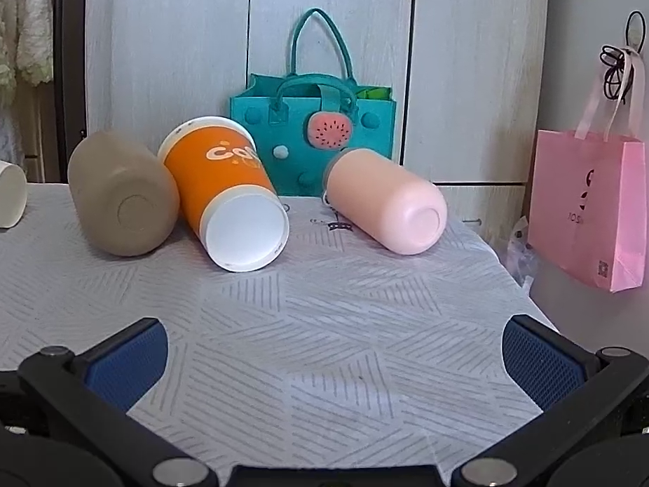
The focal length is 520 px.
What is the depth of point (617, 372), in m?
0.079
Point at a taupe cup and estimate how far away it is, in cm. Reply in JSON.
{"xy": [125, 197], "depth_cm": 33.4}
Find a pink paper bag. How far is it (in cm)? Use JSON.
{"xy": [589, 181], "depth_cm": 90.2}
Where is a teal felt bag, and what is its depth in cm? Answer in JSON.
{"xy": [305, 118], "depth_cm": 91.3}
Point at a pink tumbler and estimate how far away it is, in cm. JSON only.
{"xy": [383, 197], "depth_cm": 39.1}
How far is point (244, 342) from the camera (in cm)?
27.3
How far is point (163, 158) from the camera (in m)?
0.418
